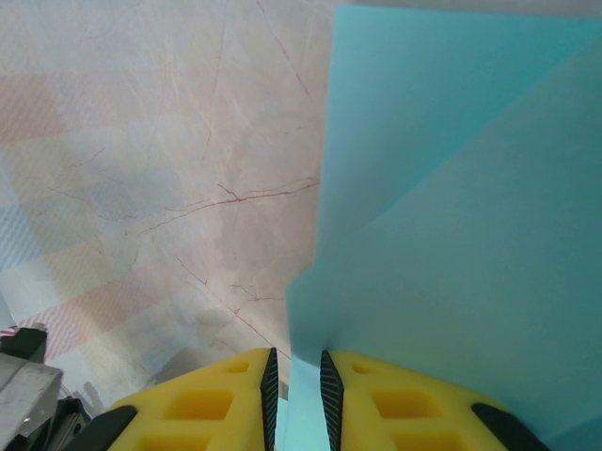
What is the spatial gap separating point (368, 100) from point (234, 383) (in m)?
0.06

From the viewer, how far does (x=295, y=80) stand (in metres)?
0.07

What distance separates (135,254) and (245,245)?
0.236ft

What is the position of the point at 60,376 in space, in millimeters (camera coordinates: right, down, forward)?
(-70, 44, 108)

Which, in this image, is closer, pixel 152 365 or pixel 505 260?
pixel 505 260

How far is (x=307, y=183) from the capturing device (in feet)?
0.25

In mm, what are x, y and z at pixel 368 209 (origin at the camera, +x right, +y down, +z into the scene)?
(13, -3, 69)

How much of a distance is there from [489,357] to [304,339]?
45 millimetres

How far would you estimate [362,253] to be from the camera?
0.241 feet

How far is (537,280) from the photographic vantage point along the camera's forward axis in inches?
2.13

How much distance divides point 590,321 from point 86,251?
0.667ft

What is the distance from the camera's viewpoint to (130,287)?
0.17 metres

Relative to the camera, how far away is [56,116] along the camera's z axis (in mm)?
151

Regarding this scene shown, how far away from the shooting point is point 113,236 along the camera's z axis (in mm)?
157

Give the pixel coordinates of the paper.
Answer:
(452, 235)

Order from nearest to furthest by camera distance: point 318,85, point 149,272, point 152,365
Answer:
point 318,85, point 149,272, point 152,365

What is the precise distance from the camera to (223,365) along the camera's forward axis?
0.256ft

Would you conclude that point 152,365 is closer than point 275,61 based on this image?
No
